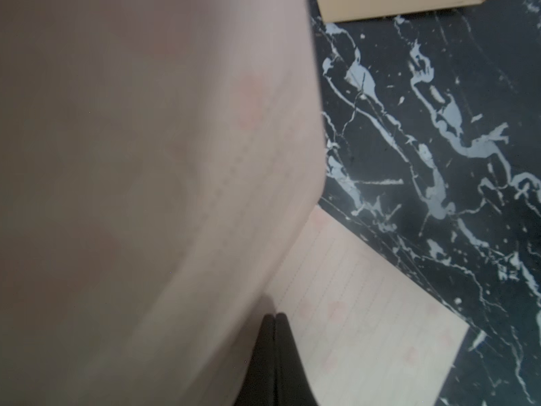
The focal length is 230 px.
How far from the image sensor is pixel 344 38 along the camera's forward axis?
0.117m

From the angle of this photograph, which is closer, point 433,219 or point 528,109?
point 433,219

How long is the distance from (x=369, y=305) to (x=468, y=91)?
134 mm

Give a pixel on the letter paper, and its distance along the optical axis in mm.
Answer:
(363, 317), 110 mm

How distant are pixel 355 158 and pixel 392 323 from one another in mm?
80

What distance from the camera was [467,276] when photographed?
0.125 metres

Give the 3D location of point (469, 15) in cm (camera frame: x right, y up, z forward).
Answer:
(12.7, 11.2, 13.7)

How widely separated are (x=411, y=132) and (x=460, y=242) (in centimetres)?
6.4

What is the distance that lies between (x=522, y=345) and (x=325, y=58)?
19.0cm

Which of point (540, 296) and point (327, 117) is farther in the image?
point (540, 296)

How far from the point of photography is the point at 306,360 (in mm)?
103

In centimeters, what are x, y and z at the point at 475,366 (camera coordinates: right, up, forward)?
(11.2, -8.3, 12.2)

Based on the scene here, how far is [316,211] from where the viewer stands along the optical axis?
0.354 ft

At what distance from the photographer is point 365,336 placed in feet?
0.360

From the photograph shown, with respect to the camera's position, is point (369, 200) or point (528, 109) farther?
point (528, 109)

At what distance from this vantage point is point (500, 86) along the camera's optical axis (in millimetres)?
140

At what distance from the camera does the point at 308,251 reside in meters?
0.106

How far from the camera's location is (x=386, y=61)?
0.122m
